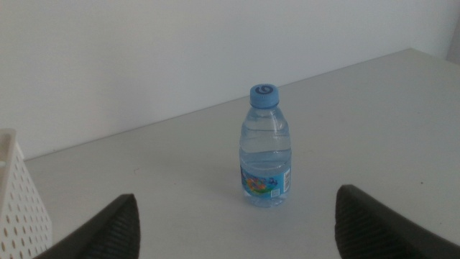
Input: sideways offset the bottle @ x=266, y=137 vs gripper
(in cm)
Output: 3.8 centimeters right
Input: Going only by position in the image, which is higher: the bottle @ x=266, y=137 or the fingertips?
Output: The bottle @ x=266, y=137
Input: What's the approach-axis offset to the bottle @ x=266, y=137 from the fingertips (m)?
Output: Around 0.250 meters
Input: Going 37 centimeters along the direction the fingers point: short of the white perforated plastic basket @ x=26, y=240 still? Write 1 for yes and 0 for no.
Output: 0
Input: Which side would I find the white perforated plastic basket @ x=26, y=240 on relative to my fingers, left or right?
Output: Left
